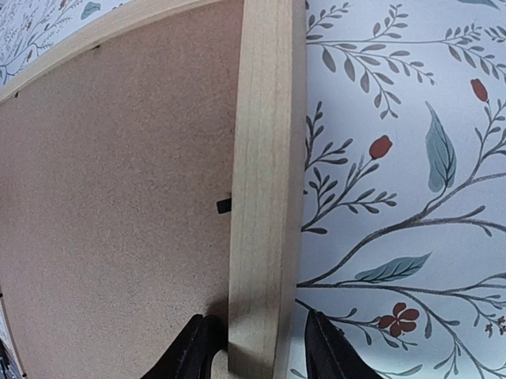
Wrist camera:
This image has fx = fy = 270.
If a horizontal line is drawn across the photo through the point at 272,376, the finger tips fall above it.
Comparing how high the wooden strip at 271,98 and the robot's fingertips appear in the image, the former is higher.
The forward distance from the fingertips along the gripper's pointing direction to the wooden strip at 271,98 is 2 cm.
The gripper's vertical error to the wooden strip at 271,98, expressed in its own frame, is 8 cm up.
